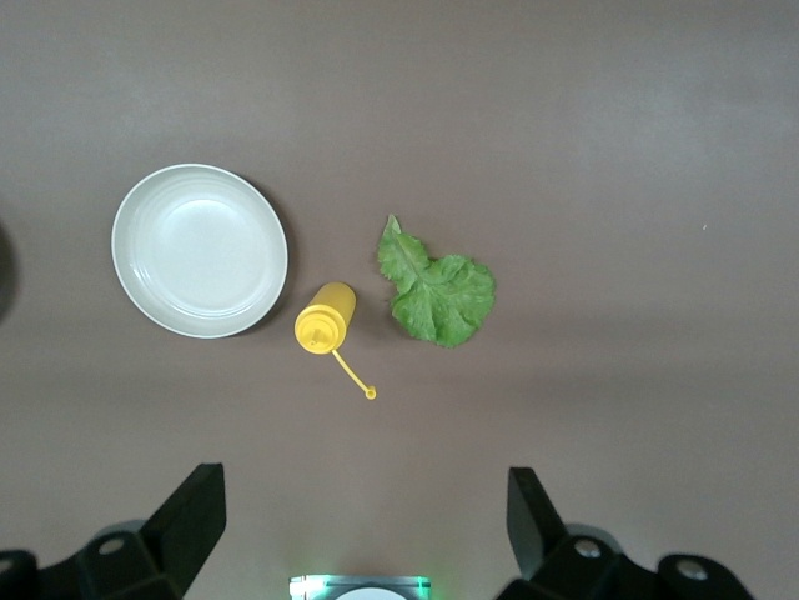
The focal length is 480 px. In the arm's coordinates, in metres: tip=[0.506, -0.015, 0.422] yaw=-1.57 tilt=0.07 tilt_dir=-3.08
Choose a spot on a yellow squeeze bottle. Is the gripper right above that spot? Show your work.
Yellow squeeze bottle: pixel (322, 321)
Where the gripper would land: (388, 284)
Offset right in the picture ~ -0.057 m
Offset up in the picture ~ -0.010 m
Picture right, in the arm's axes = (cos(yaw), sin(yaw)) = (cos(-1.57), sin(-1.57)) = (0.001, -1.000)
Picture up, in the arm's axes = (-sin(yaw), cos(yaw)) = (1.000, 0.001)
Move = offset right * picture right + offset up * picture up = -0.057 * (0.001, -1.000) + (-0.010) * (1.000, 0.001) = (-0.010, 0.057) m
Target = tip + move = (0.506, -0.015) + (-0.010, 0.057) = (0.496, 0.042) m
Length of the move = sqrt((-0.010)**2 + 0.057**2) = 0.058 m
Lined up (within 0.02 m)? 0.058 >= 0.02, so no
